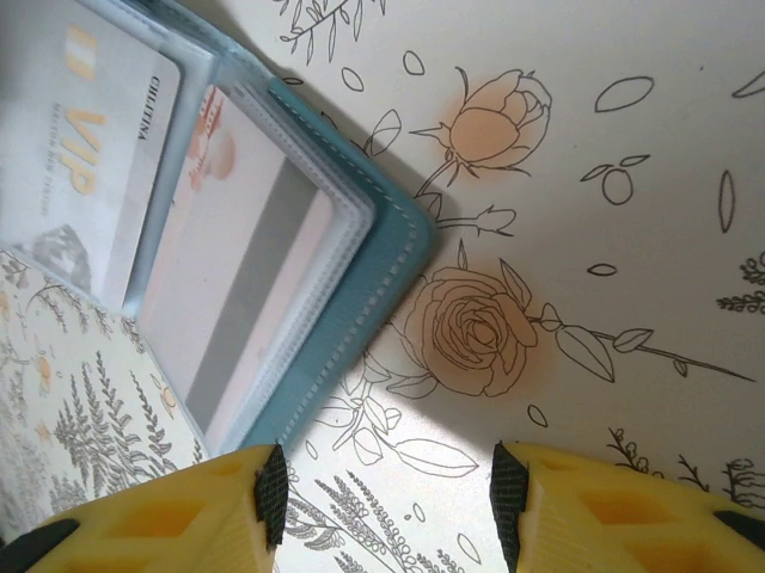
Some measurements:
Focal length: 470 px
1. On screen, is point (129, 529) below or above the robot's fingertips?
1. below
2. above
1
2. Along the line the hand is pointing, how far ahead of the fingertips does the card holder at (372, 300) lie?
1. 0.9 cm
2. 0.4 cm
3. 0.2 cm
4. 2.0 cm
4
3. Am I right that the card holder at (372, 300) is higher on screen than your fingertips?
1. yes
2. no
1
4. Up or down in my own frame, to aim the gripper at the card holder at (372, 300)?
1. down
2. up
2
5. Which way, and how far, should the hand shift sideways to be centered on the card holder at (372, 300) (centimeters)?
Left by 0.4 cm
